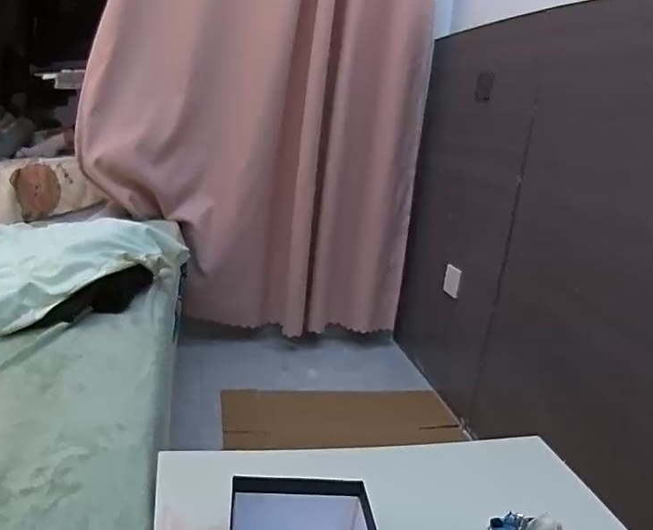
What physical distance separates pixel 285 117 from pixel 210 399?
0.94 meters

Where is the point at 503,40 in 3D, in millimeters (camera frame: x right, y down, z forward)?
(489, -680, 1464)

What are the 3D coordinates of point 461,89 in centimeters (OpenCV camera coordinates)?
(42.4, -59.6, 172.0)

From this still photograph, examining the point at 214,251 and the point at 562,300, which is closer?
the point at 562,300

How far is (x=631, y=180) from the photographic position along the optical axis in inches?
37.52

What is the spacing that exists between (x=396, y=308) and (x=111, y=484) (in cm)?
166.7

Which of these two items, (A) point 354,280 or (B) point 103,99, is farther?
(A) point 354,280

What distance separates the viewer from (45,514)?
1.302ft

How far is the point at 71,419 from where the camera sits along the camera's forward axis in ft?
1.84

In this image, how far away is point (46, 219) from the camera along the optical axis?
1.78 metres

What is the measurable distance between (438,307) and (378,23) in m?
1.00

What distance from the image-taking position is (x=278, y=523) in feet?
1.32

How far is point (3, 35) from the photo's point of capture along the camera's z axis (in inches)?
72.56

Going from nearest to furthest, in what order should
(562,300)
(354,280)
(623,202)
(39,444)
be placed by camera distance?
1. (39,444)
2. (623,202)
3. (562,300)
4. (354,280)

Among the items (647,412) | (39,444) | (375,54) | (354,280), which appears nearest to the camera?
(39,444)

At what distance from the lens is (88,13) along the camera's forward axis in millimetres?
2172

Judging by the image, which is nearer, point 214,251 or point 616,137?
point 616,137

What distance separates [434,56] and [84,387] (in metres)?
1.75

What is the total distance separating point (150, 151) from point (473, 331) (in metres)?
1.13

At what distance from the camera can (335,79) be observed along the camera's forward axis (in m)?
1.78

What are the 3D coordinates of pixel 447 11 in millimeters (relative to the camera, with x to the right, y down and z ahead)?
(426, -983, 1899)

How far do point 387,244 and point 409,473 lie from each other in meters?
1.48

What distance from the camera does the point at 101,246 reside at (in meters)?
0.98
